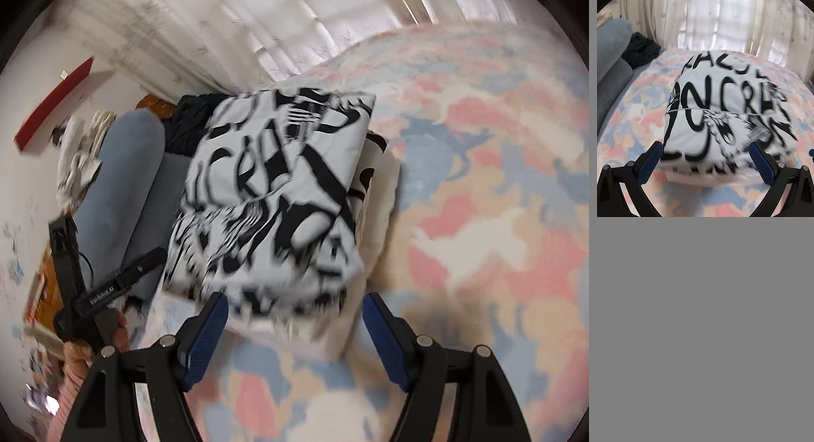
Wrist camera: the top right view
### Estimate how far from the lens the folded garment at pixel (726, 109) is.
19 cm

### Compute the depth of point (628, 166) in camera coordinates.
6 cm

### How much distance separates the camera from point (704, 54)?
25 cm

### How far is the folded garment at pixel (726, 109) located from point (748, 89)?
7 cm

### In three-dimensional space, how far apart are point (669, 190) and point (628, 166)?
21 cm

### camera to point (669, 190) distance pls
19 cm

